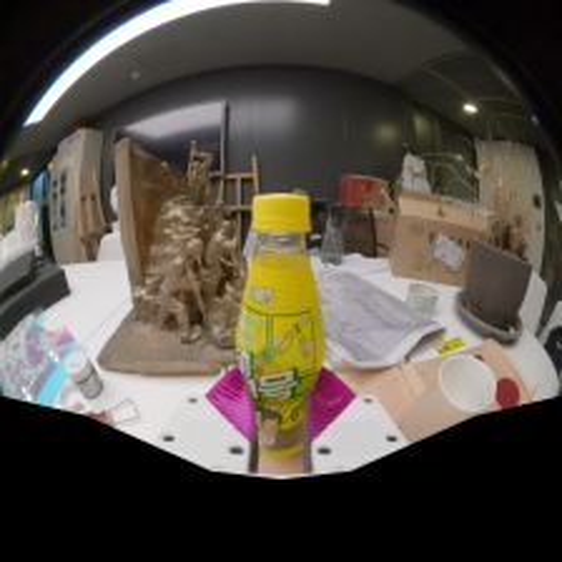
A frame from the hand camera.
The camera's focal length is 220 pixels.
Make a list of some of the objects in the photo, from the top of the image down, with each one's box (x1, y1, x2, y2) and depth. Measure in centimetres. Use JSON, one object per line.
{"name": "black television", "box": [113, 100, 226, 176], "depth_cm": 176.6}
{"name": "bronze figure sculpture", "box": [98, 140, 246, 374], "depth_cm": 31.3}
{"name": "wooden easel", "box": [218, 156, 258, 251], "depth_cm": 205.4}
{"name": "cardboard box", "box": [339, 173, 389, 211], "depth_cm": 175.5}
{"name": "cardboard box", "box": [389, 191, 487, 286], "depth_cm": 59.6}
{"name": "glass flask", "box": [321, 206, 344, 266], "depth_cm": 76.3}
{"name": "cardboard box", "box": [374, 211, 394, 256], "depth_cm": 174.5}

